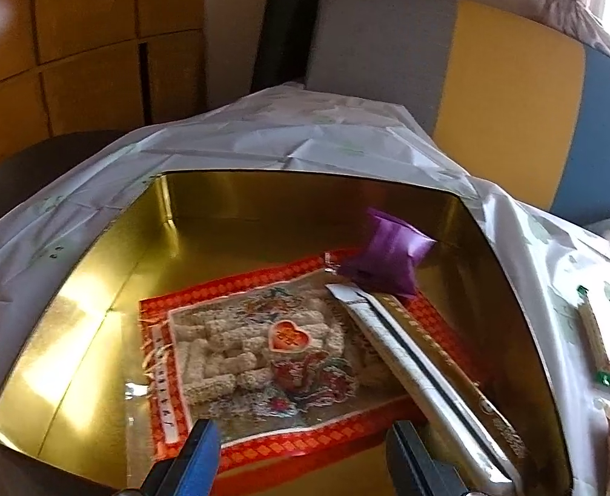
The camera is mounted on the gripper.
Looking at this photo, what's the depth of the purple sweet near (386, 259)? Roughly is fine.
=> It's 25 cm away.
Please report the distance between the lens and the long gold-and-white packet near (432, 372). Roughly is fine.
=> Around 17 cm.
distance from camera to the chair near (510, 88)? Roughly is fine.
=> 82 cm.
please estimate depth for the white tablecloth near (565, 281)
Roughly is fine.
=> The depth is 32 cm.
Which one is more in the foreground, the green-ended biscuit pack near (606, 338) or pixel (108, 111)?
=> Going with the green-ended biscuit pack near (606, 338).
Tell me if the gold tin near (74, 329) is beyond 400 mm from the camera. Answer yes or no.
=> No
